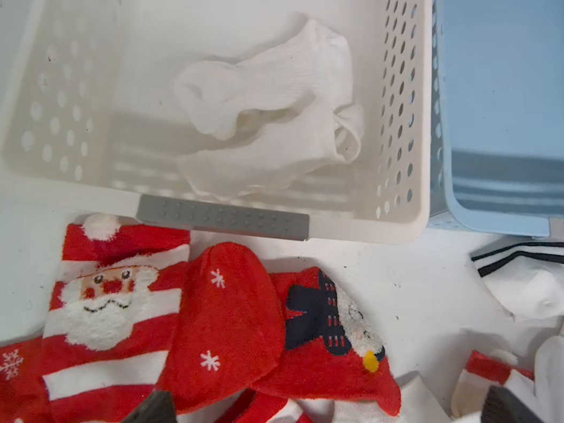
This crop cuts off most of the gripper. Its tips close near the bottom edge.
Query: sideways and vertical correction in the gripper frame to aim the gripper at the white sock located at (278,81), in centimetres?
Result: left: 3.5 centimetres; up: 4.8 centimetres
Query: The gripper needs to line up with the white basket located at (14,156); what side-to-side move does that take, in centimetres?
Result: left: 14.5 centimetres
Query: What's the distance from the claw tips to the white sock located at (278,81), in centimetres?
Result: approx. 19.9 centimetres
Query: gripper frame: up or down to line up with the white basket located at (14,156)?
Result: up
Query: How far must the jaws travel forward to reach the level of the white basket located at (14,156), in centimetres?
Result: approx. 9.3 centimetres
